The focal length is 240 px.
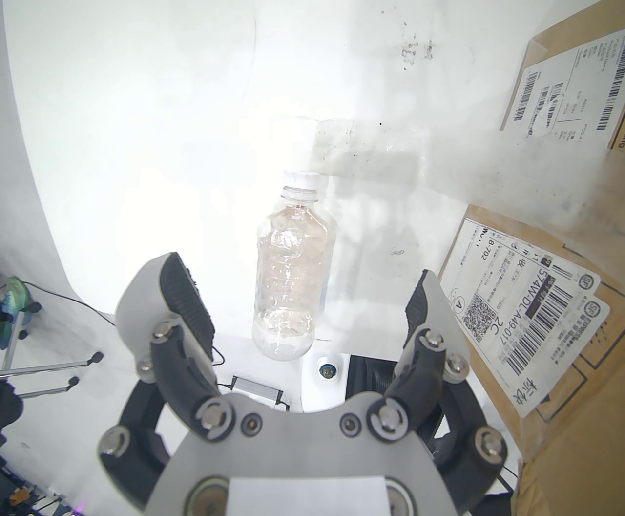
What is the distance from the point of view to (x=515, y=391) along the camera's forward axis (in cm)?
12.8

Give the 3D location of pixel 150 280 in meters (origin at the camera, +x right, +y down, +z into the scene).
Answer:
(-0.060, 0.008, 0.090)

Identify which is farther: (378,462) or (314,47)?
(314,47)

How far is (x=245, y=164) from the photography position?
22.0 cm

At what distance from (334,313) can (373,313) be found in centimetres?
4.5

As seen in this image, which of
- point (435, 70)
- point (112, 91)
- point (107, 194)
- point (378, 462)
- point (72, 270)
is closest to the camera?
point (378, 462)

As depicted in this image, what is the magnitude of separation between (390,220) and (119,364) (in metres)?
1.77

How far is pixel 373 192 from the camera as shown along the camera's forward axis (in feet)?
0.71

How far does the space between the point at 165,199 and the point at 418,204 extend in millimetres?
256

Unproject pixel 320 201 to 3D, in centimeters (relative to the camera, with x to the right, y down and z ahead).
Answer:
(1.6, -5.6, 22.5)

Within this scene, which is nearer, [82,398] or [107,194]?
[107,194]

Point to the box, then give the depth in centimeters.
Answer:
(536, 317), 12.4 centimeters

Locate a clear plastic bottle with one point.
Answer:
(289, 312)

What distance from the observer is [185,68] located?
0.19 meters

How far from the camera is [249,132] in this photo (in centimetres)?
20.7

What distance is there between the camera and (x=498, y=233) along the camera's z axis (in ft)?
0.55

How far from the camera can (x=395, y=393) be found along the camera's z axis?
2.61 inches

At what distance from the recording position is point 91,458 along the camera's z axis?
1.63 meters

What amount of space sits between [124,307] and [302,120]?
190 mm
